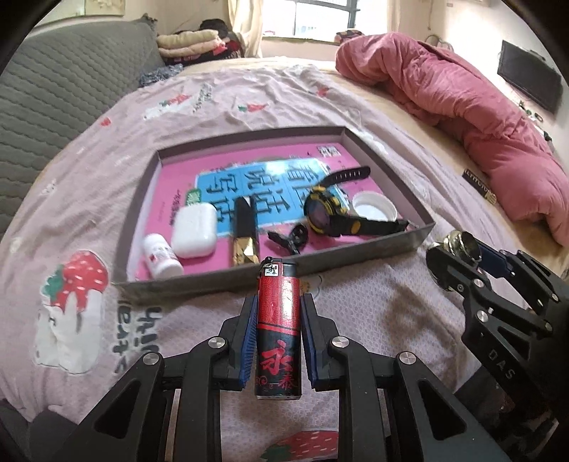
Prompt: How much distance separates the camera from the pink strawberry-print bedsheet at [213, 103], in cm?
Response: approx. 45.2 cm

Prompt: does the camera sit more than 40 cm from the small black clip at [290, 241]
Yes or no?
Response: no

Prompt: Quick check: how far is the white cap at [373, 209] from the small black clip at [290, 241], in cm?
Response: approx. 10.9 cm

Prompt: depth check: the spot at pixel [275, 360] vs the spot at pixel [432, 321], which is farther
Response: the spot at pixel [432, 321]

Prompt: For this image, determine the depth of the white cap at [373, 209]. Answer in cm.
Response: approx. 22.6 cm

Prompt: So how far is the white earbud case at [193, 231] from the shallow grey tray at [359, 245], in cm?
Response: approx. 14.2 cm

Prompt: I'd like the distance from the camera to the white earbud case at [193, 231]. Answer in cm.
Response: approx. 18.6 cm

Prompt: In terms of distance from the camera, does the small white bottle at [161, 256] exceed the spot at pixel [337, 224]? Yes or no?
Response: no

